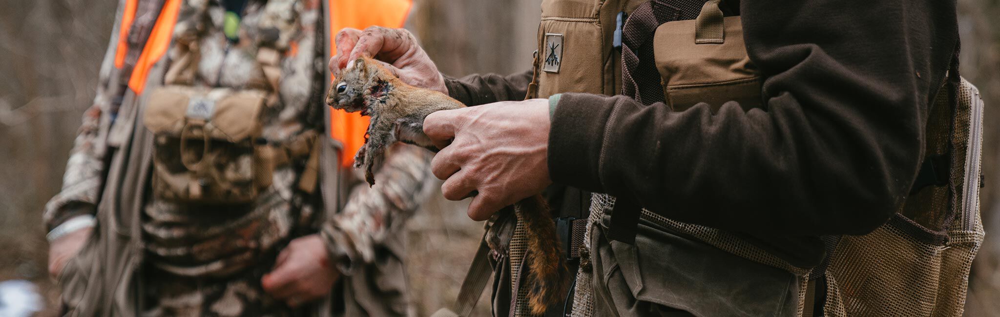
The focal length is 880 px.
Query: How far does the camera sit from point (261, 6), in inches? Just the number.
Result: 51.2
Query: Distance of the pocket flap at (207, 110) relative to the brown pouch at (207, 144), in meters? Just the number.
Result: 0.047
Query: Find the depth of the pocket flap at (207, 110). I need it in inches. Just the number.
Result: 47.8
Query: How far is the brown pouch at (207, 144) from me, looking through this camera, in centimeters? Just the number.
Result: 121.4
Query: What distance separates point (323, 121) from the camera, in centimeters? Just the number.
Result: 128.8
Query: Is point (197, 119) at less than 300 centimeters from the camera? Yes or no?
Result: yes
